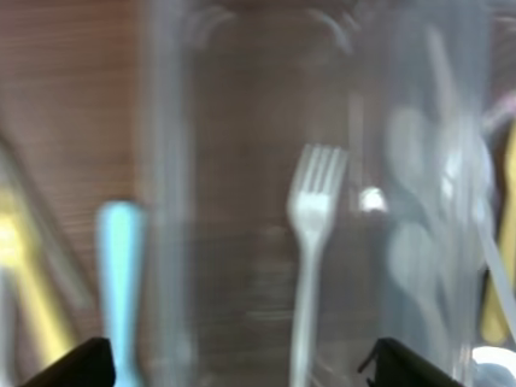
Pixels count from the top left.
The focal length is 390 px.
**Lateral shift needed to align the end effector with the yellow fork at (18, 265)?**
Maybe 0.143m left.

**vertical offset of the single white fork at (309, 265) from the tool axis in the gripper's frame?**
Shift 0.072m down.

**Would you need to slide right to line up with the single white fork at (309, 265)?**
yes

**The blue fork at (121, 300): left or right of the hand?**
Looks like left.

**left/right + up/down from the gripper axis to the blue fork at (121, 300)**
Move 0.080m left and 0.086m down.

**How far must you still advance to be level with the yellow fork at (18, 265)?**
That'd be 0.135m.

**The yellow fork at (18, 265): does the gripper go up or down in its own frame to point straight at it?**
Move the gripper down.

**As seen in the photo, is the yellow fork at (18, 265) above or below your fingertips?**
In the photo, the yellow fork at (18, 265) is above the fingertips.

